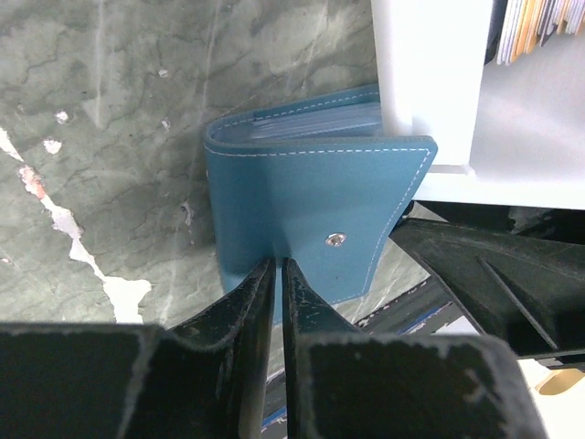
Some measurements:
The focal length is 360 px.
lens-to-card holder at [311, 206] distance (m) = 0.13
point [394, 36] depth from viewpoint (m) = 0.09
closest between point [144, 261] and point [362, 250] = point [144, 261]
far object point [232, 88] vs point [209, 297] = point [209, 297]
